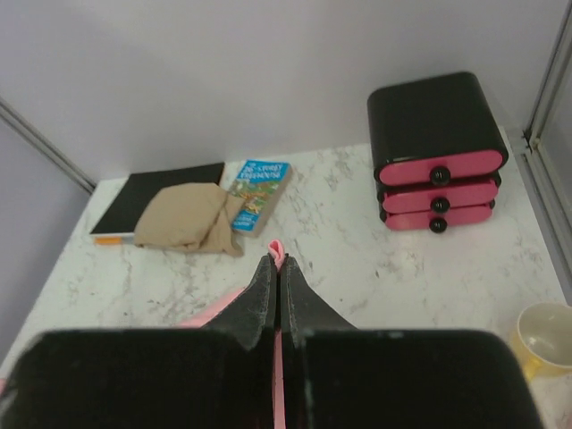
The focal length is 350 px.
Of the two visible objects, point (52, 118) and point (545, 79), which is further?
point (52, 118)

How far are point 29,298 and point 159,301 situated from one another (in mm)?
421

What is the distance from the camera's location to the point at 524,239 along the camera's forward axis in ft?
1.94

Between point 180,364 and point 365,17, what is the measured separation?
67.9 cm

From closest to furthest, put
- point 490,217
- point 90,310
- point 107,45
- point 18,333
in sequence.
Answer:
point 490,217 < point 107,45 < point 90,310 < point 18,333

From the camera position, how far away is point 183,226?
76.1 cm

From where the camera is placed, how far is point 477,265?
0.59 meters

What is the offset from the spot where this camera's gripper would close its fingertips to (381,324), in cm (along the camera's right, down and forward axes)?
(16.4, 16.3, 43.5)

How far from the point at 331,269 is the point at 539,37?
1.767 feet

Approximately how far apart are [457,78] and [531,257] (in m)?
0.33

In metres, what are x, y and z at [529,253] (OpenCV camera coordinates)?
(0.409, 0.064, 0.577)

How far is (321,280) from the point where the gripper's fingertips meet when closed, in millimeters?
529

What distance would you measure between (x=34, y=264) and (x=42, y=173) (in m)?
0.25

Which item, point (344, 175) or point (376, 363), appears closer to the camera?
point (376, 363)

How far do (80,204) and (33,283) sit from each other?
0.27 metres

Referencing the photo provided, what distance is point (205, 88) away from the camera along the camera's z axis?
75.2cm

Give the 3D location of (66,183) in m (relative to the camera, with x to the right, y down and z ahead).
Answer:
(-0.644, -0.094, 1.024)

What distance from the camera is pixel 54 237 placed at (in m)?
0.97

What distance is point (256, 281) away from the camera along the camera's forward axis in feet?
0.37

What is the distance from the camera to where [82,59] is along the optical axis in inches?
28.57

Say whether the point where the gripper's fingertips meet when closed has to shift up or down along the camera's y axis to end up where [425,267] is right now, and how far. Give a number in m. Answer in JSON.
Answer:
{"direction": "down", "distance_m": 0.072}

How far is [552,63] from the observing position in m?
0.61

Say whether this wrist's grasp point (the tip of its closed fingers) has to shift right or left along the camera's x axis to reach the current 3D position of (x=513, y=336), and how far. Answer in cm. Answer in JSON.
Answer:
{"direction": "right", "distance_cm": 30.2}

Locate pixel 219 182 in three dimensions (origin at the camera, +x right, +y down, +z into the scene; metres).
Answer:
(-0.168, -0.084, 0.904)

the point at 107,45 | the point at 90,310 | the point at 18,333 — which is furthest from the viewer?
the point at 18,333

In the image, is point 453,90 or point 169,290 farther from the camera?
point 169,290

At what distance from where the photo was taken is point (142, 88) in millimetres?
769
